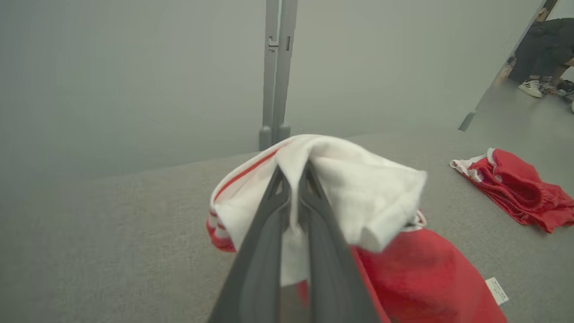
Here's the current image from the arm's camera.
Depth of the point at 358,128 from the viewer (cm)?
That's 87.5 centimeters.
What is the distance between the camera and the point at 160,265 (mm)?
225 millimeters.
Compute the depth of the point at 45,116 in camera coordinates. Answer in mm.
It's roughly 454 millimeters from the lens.
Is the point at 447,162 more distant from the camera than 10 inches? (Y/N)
Y.
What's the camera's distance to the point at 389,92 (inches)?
The camera is 32.0 inches from the point at 389,92.
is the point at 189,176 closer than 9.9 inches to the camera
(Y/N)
N.
